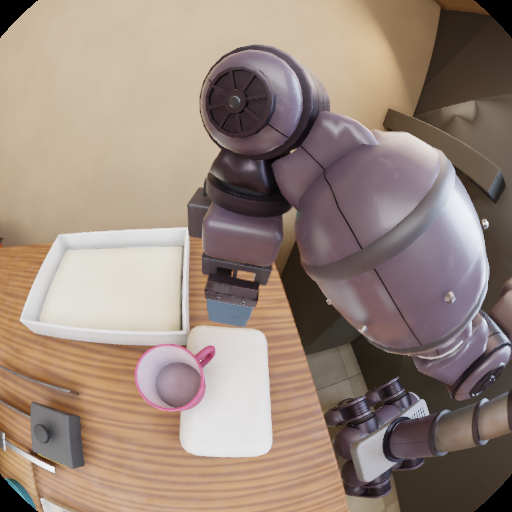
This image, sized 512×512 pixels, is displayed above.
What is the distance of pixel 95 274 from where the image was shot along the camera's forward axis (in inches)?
18.62

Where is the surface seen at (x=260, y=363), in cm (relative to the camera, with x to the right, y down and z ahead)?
(0.8, 19.4, 33.1)

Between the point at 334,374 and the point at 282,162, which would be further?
the point at 334,374

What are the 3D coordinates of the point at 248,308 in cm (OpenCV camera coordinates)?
(-0.6, 4.3, 16.1)

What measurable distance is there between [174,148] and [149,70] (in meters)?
0.334

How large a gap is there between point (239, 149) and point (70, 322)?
0.590 metres

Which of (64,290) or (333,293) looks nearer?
(333,293)

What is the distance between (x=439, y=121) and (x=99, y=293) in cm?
152.0

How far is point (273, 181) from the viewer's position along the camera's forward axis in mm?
122

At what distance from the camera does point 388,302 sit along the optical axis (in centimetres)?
7.7

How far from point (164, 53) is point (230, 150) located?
2.392 ft

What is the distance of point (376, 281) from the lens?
0.077 m

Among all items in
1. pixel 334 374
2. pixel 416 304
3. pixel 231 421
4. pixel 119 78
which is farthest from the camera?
pixel 334 374

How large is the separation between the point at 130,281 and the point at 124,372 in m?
0.250

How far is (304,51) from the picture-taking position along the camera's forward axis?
45.1 cm

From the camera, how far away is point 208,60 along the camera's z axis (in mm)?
442

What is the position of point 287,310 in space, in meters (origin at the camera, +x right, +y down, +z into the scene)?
(0.088, 0.151, 0.545)

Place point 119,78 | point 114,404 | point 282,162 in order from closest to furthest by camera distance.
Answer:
point 282,162
point 114,404
point 119,78

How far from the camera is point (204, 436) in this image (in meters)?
0.221

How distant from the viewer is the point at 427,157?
2.37 inches

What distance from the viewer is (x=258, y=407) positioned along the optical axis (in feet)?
0.891

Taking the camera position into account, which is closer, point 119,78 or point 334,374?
point 119,78

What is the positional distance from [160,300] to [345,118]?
1.720 feet
